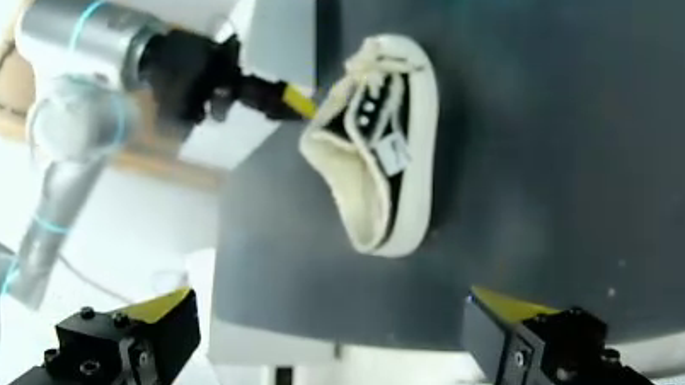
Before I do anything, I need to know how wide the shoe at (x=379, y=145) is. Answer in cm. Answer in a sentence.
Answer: The width of the shoe at (x=379, y=145) is 14.2 cm.
